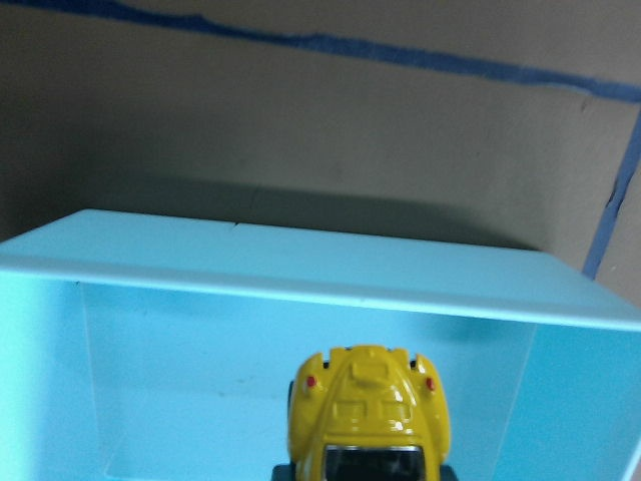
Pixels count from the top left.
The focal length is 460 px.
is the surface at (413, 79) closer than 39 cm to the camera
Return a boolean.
true
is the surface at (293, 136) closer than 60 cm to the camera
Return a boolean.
true
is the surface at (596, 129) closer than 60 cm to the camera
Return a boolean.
true
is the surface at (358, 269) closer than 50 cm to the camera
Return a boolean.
true
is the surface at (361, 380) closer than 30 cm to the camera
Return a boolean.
true
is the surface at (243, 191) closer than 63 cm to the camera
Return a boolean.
true
